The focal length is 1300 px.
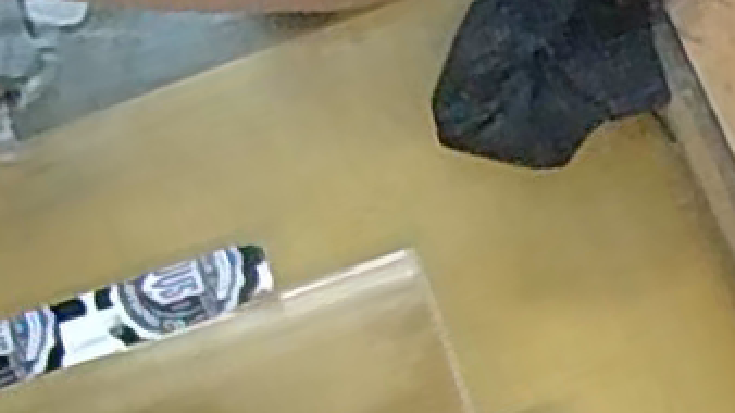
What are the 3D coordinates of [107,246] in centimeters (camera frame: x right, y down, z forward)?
(-11.2, 1.7, 56.7)

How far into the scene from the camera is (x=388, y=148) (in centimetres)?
56.4

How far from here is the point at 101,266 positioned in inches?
22.38

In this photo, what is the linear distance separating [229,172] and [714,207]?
208 millimetres

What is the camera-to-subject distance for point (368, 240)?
55.6 cm

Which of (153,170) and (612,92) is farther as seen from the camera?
(153,170)

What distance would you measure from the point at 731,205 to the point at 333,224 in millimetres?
169

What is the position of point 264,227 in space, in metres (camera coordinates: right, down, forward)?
(-0.044, 0.009, 0.564)

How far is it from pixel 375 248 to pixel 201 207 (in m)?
0.078

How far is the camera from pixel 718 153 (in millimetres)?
508

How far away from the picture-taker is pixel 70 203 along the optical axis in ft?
1.865

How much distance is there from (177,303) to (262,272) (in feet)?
0.115

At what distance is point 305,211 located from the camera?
1.848 feet

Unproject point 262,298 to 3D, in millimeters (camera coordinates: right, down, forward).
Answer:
(-41, 36, 503)

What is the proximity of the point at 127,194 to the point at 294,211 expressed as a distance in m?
0.073

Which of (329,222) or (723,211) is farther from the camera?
(329,222)

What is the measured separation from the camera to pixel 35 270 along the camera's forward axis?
0.569 metres

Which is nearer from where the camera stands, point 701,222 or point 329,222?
point 701,222

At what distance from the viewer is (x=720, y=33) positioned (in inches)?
20.80

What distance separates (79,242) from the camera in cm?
56.8

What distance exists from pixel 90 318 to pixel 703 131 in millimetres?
252
